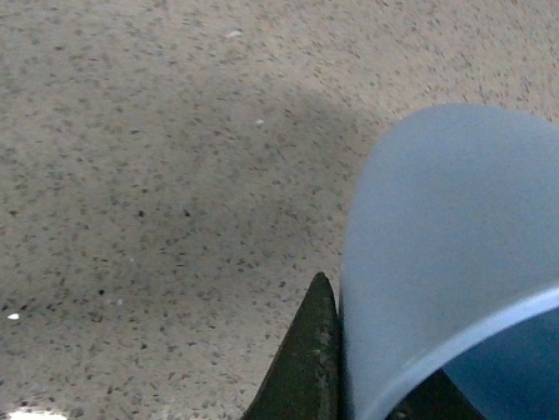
**The point at (201, 320) — depth in centimeters?**
21

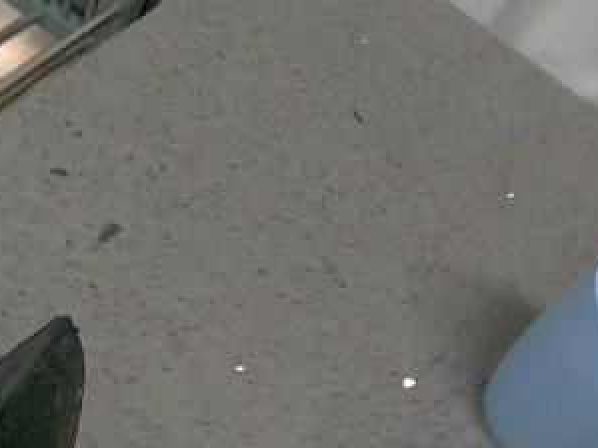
**The point at (363, 439) — depth in centimeters?**
36

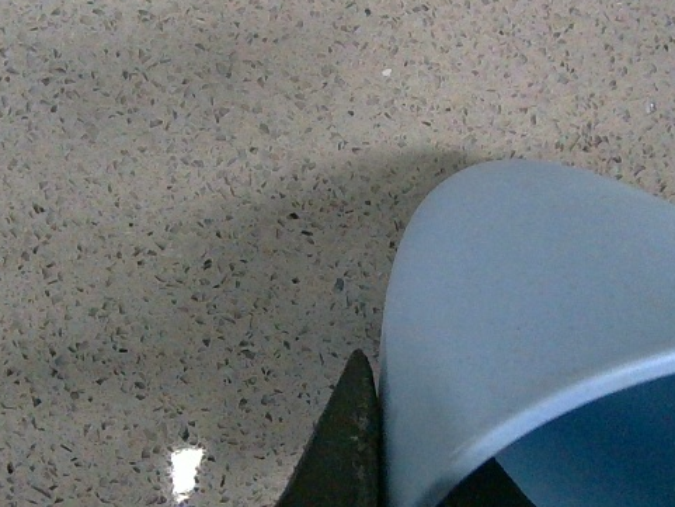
**The point at (670, 77) — depth in centimeters?**
19

